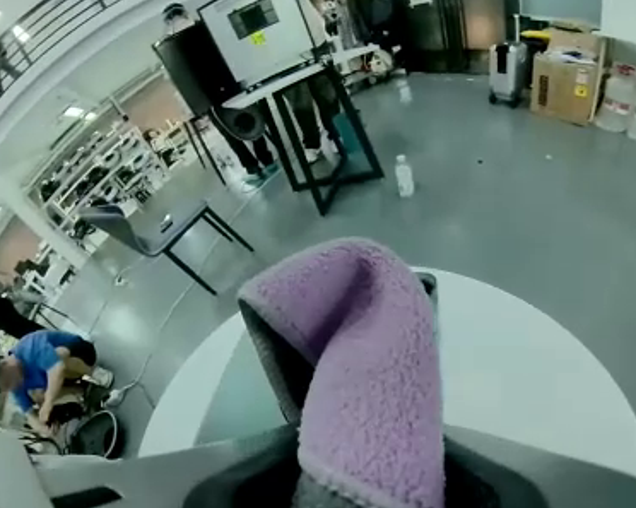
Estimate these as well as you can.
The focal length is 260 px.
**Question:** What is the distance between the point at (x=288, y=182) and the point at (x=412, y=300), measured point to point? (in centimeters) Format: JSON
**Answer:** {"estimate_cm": 211.9}

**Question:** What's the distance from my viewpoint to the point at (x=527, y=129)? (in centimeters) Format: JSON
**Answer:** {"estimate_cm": 147.1}

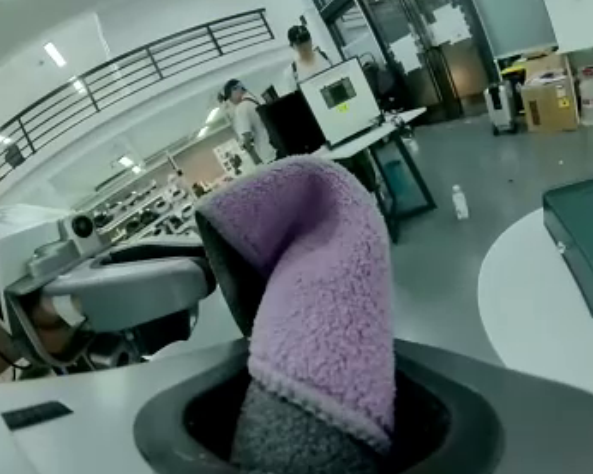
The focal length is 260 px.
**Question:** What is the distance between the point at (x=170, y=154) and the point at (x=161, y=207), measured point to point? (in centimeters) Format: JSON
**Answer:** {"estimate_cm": 98.4}

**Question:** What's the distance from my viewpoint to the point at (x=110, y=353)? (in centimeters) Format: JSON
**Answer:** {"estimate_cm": 16.1}

